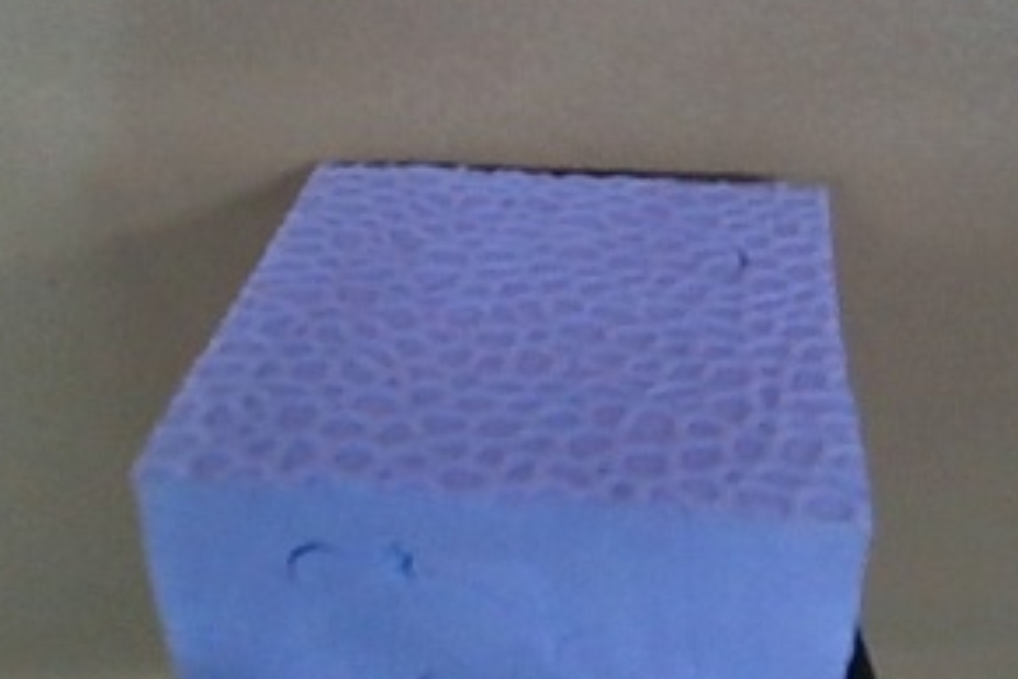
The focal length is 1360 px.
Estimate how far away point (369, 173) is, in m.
0.164
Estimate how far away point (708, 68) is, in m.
0.168
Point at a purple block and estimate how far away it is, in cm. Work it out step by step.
Pixel: (505, 477)
Edges: (150, 568), (856, 601)
Span in the image = √((856 - 150)² + (601 - 568)²) = 707 px
Physical span ≈ 5.5 cm
Depth = focal length · physical span / span in the image = 1360 · 5.5 / 707 = 10.6 cm
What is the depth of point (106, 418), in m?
0.184
